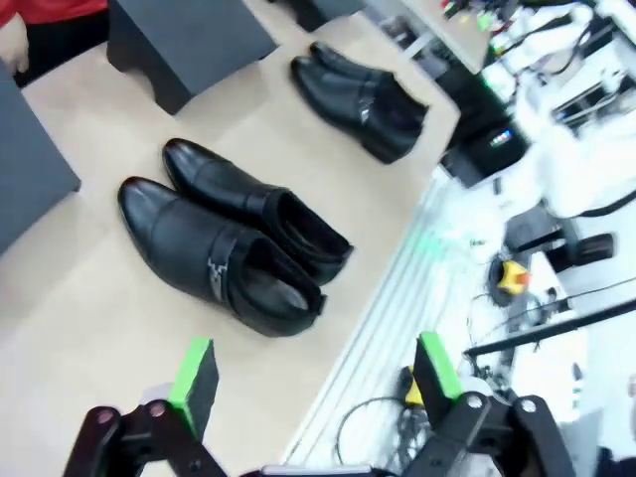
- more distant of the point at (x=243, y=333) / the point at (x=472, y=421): The point at (x=243, y=333).
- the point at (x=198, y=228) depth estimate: 36 cm.
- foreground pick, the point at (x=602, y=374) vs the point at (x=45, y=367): The point at (x=45, y=367).
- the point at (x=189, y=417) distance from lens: 10 cm.
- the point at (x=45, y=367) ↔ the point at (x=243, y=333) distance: 24 cm.
